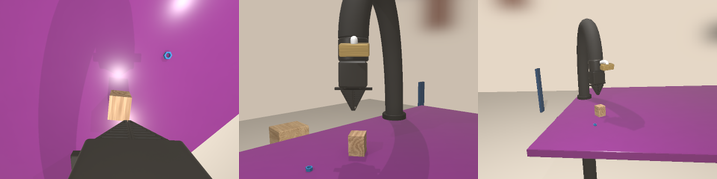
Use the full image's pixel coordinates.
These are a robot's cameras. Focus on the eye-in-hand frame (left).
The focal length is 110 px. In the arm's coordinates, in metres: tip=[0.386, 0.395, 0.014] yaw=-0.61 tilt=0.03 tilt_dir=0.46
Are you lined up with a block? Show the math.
Block: pixel (119, 105)
Going straight down, the gripper lands at: (124, 108)
Error right in the image ≈ -0.008 m
Error up in the image ≈ 0.004 m
Image right, in the arm's axes = (cos(yaw), sin(yaw)) = (cos(-0.61), sin(-0.61)) = (0.820, -0.573)
Image up, in the arm's axes = (-sin(yaw), cos(yaw)) = (0.573, 0.820)
Move = error right · image right + error up · image up = -0.008 · (0.820, -0.573) + 0.004 · (0.573, 0.820) = (-0.004, 0.008) m
Target = tip + move = (0.386, 0.395) + (-0.004, 0.008) = (0.382, 0.403) m
Length of the move = √((-0.004)² + 0.008²) = 0.009 m
Lined up (within 0.02 m)? 0.009 < 0.02, so yes
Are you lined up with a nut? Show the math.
Nut: pixel (169, 53)
Going straight down, the gripper lands at: (124, 108)
Error right in the image ≈ 0.085 m
Error up in the image ≈ 0.093 m
Image right, in the arm's axes = (cos(yaw), sin(yaw)) = (cos(-0.61), sin(-0.61)) = (0.820, -0.573)
Image up, in the arm's axes = (-sin(yaw), cos(yaw)) = (0.573, 0.820)
Move = error right · image right + error up · image up = 0.085 · (0.820, -0.573) + 0.093 · (0.573, 0.820) = (0.123, 0.028) m
Target = tip + move = (0.386, 0.395) + (0.123, 0.028) = (0.509, 0.423) m
Length of the move = √(0.123² + 0.028²) = 0.126 m
Lined up (within 0.02 m)? 0.126 ≥ 0.02, so no
